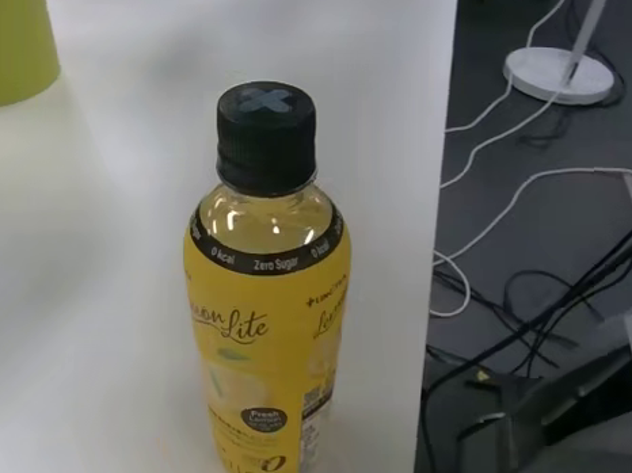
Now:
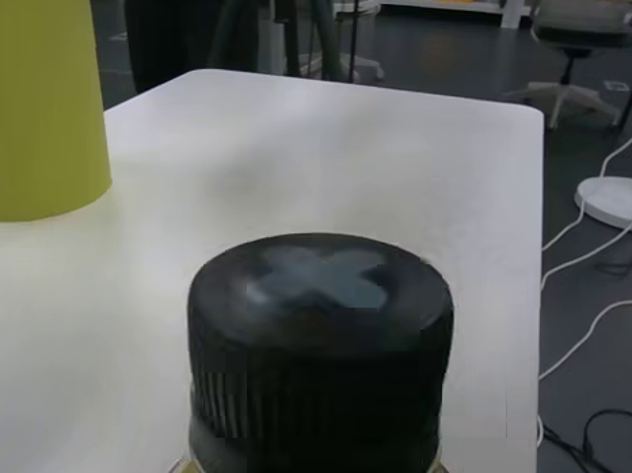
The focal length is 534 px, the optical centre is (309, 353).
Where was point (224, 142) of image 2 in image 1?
[158, 24]
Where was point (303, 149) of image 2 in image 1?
[233, 28]
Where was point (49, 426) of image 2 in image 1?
[64, 267]
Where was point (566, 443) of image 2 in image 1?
[488, 301]
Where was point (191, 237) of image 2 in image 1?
[145, 116]
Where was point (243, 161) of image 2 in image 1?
[179, 43]
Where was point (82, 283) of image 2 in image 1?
[58, 160]
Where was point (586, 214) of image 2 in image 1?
[513, 87]
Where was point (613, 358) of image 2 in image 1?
[532, 225]
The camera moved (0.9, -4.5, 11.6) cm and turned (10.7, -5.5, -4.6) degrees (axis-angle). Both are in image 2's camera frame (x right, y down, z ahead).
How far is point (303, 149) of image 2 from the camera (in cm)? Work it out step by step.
In image 1: (233, 28)
Lens distortion: small
With the camera's turn undone = (233, 28) rotated by (-10.7, 5.5, 4.6) degrees = (309, 151)
Shift in x = 309 − 303 = 6 px, too small to triangulate
Depth ≈ 67.1 cm
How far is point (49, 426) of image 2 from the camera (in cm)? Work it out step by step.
In image 1: (64, 267)
Lens distortion: small
With the camera's turn undone = (64, 267) rotated by (-10.7, 5.5, 4.6) degrees = (130, 352)
Shift in x = 130 − 49 = 81 px
Pixels from centre = 130 − 309 = -179 px
Depth = (focal length × move right − pixels from centre × move ahead) / shift = (534 × 0.9 − (-179) × 11.6) / 81 = (480.6 − (-2076.4)) / 81 = 2557 / 81 = 31.6 cm
